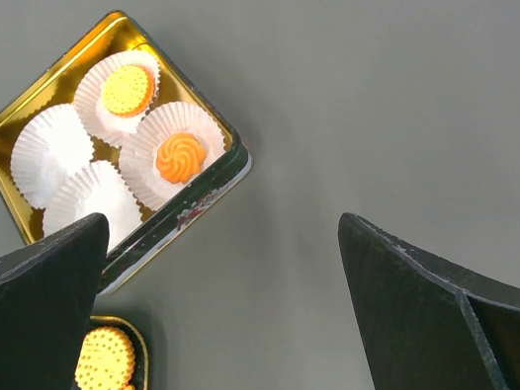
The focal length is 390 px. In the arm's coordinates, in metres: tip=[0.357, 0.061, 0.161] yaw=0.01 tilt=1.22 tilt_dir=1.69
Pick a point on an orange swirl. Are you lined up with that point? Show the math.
Orange swirl: at (180, 153)
Where the gripper would land if it went straight down: (283, 260)
Error right in the picture ≈ -0.076 m
Error up in the picture ≈ 0.084 m
Picture right, in the arm's axes = (cos(yaw), sin(yaw)) = (cos(0.01), sin(0.01)) = (1.000, 0.010)
Picture up, in the arm's axes = (-sin(yaw), cos(yaw)) = (-0.010, 1.000)
Move = error right × picture right + error up × picture up = -0.076 × (1.000, 0.010) + 0.084 × (-0.010, 1.000) = (-0.077, 0.083) m
Goal = tip + move = (0.357, 0.061) + (-0.077, 0.083) = (0.280, 0.144) m
Length of the move = √((-0.077)² + 0.083²) = 0.113 m
Lined up (within 0.02 m)? 0.113 ≥ 0.02, so no
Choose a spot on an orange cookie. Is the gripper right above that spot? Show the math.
Orange cookie: at (106, 360)
Where the gripper would land if it went straight down: (283, 260)
Error right in the picture ≈ -0.132 m
Error up in the picture ≈ -0.071 m
Picture right, in the arm's axes = (cos(yaw), sin(yaw)) = (cos(0.01), sin(0.01)) = (1.000, 0.010)
Picture up, in the arm's axes = (-sin(yaw), cos(yaw)) = (-0.010, 1.000)
Move = error right × picture right + error up × picture up = -0.132 × (1.000, 0.010) + (-0.071) × (-0.010, 1.000) = (-0.131, -0.072) m
Goal = tip + move = (0.357, 0.061) + (-0.131, -0.072) = (0.226, -0.011) m
Length of the move = √((-0.131)² + (-0.072)²) = 0.149 m
Lined up (within 0.02 m)? 0.149 ≥ 0.02, so no
